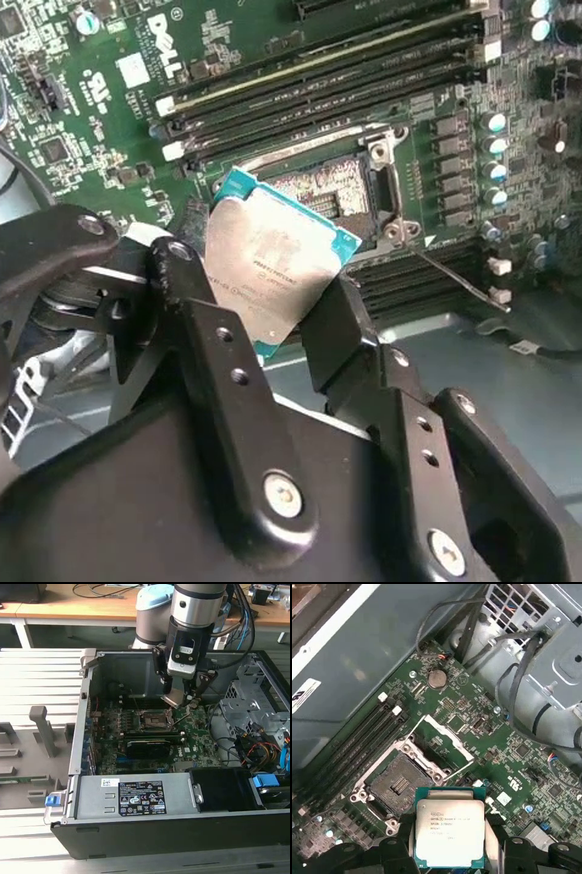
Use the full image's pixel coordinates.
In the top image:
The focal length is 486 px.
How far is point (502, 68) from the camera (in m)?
0.230
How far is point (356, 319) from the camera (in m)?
0.130
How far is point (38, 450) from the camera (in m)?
0.314
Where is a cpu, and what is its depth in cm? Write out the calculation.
Position in the image: (271, 271)
Edges: (209, 216), (315, 300)
Span in the image = √((315 - 209)² + (300 - 216)²) = 135 px
Physical span ≈ 4.2 cm
Distance = focal length × physical span / span in the image = 486 × 4.2 / 135 = 15.1 cm
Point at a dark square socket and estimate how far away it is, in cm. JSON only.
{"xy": [330, 188], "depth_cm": 25.4}
